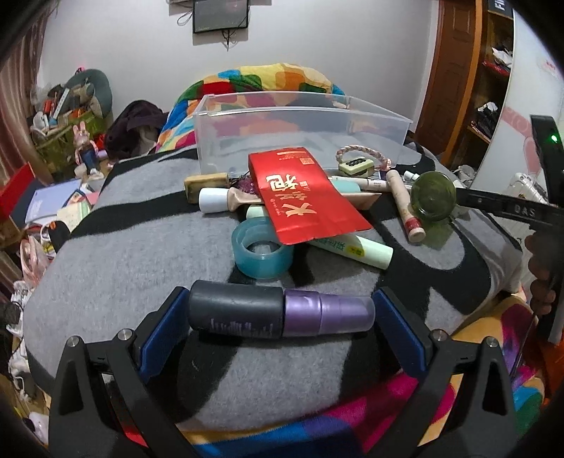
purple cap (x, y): [303, 313]
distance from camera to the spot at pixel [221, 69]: 1310 millimetres
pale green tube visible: True
